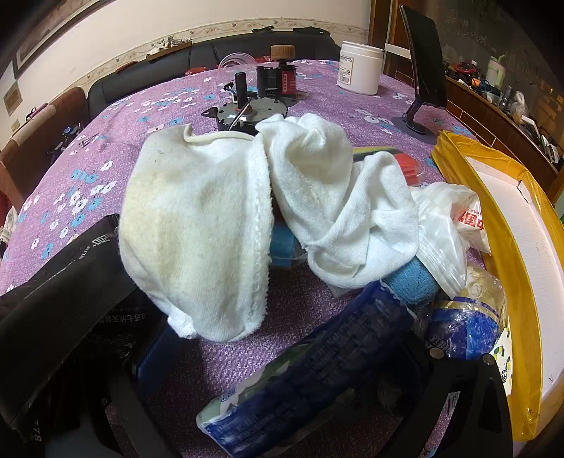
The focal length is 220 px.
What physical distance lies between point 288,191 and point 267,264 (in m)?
0.028

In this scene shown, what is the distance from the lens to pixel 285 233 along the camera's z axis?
8.7cm

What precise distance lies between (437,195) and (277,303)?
0.335 feet

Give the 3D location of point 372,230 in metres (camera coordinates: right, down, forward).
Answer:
(0.042, -0.006, 0.090)

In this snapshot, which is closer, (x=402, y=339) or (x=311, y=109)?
(x=402, y=339)

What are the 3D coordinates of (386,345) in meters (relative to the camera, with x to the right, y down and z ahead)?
(0.039, 0.037, 0.065)

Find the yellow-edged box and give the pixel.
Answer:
(521, 282)

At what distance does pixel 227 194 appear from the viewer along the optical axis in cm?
6.6

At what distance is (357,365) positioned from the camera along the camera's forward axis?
0.061m

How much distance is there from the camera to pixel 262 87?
247mm

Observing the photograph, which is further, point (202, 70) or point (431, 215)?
point (202, 70)

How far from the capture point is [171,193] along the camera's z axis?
6.2 cm

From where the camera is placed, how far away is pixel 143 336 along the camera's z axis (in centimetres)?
7.4

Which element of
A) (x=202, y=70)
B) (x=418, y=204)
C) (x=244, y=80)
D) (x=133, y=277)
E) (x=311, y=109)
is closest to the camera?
(x=133, y=277)

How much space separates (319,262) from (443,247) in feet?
0.193

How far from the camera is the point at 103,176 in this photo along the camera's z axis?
19.5cm

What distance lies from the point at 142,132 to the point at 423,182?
0.373 metres

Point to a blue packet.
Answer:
(316, 381)

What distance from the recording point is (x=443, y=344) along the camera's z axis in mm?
71
